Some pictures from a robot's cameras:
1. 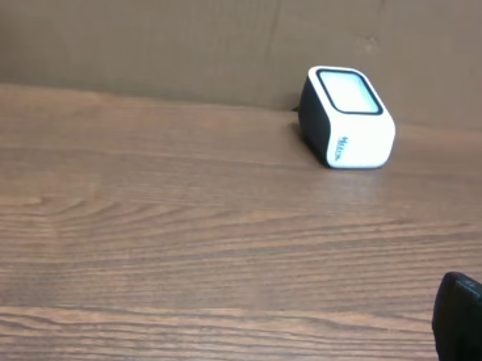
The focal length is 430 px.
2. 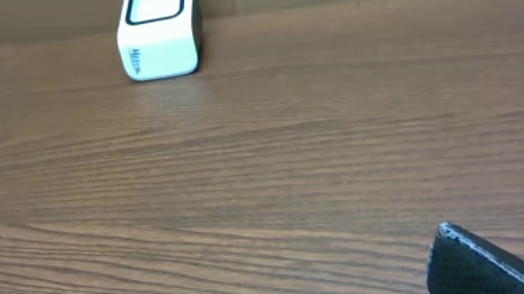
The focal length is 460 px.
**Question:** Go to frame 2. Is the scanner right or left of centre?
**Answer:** Left

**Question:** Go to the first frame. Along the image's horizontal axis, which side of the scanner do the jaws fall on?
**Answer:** Left

